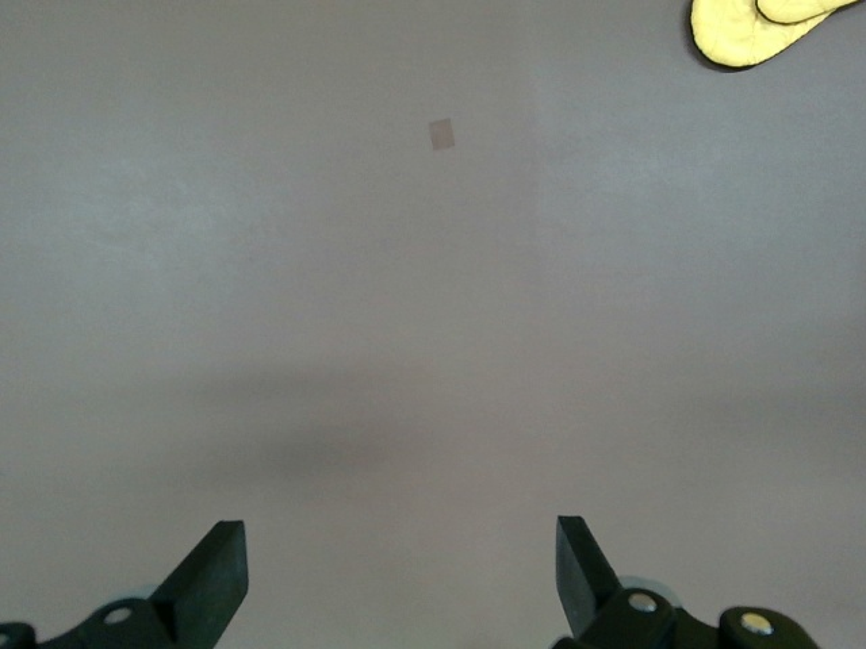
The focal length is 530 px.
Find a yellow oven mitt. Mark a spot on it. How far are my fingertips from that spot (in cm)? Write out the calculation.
Where the fingertips would meet: at (404, 528), depth ≈ 16.4 cm
Yellow oven mitt: at (735, 37), depth ≈ 51.4 cm
Forward = object depth - fingertip depth = 51.4 - 16.4 = 35.0 cm
Right of the fingertips ≈ 30.5 cm
Down from the fingertips ≈ -35.2 cm
Total distance = √(forward² + right² + down²) = √(35.0² + 30.5² + (-35.2)²) = 58.3 cm
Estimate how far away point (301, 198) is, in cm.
57.4
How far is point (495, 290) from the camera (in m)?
0.573
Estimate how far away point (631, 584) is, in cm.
60.6
